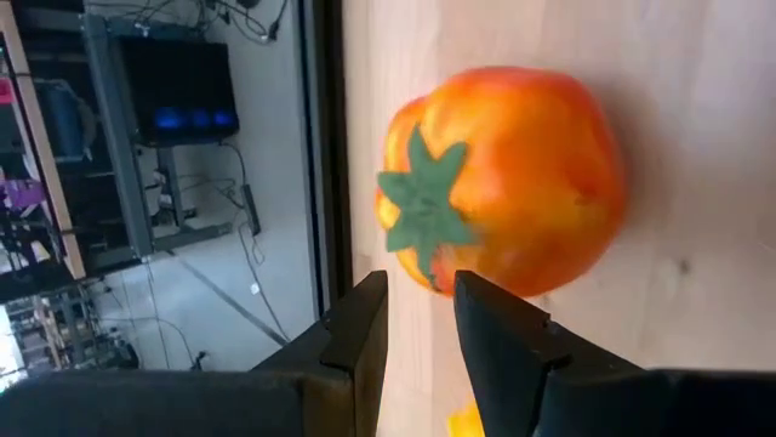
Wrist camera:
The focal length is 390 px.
Seen from the hand camera, aiming at the red-orange tomato at x=503, y=182 calls for a shift up.
Measured left/right from the fingertips, the red-orange tomato at x=503, y=182 sits 19 mm to the right.
